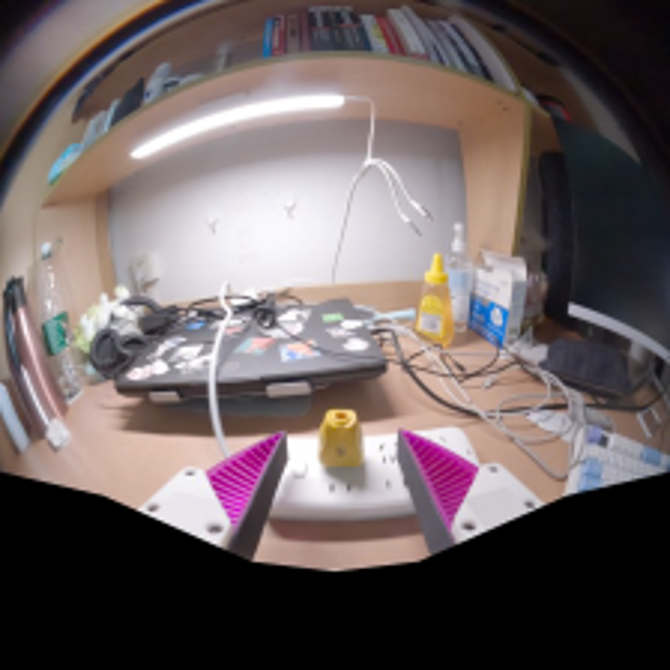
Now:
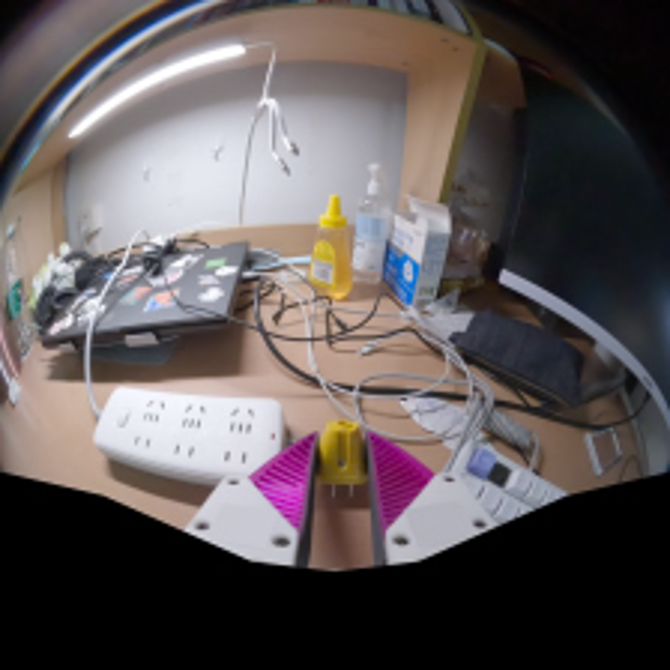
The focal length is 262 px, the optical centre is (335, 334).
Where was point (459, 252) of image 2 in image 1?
[528, 295]
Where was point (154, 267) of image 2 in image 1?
[268, 319]
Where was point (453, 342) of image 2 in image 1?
[544, 367]
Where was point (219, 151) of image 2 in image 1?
[293, 207]
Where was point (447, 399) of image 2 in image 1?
[552, 409]
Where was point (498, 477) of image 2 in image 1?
[603, 442]
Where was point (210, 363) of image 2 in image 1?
[360, 409]
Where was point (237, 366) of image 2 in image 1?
[390, 409]
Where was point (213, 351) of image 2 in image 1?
[357, 399]
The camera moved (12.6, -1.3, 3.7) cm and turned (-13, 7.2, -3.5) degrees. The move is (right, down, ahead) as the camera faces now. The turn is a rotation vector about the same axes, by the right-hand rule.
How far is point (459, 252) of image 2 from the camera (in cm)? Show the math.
Match in image 1: (528, 295)
Lens distortion: too large to triangulate
Depth by eye ≈ 37.7 cm
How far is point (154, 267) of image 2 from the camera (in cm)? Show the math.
Match in image 1: (268, 319)
Lens distortion: too large to triangulate
Depth by eye ≈ 30.0 cm
